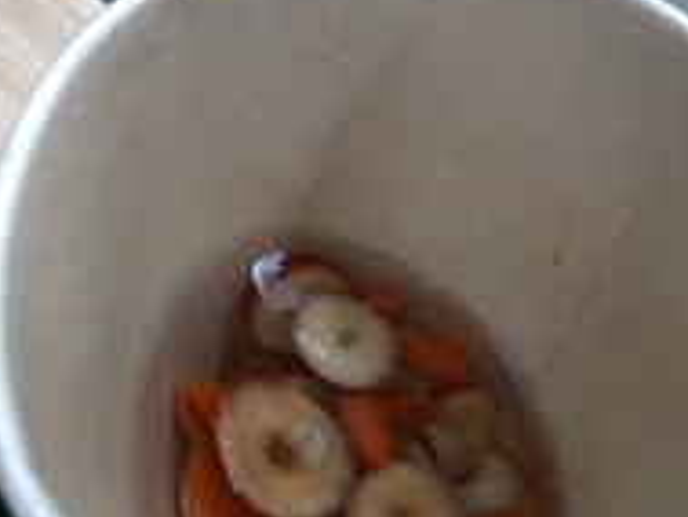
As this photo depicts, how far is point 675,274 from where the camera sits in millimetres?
93

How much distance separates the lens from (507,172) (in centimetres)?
11.6

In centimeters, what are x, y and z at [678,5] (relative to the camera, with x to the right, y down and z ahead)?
(53.1, -40.4, 127.0)

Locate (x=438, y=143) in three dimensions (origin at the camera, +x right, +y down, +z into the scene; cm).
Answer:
(1.4, -1.7, 11.9)

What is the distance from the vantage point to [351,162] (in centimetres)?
12.6

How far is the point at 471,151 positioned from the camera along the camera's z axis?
0.117 meters

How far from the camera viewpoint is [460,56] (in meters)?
0.103

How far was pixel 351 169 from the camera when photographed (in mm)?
127

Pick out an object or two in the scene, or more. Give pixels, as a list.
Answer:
- little broth (362, 500)

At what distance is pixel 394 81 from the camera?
11.0 cm

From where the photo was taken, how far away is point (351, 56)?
0.343 feet
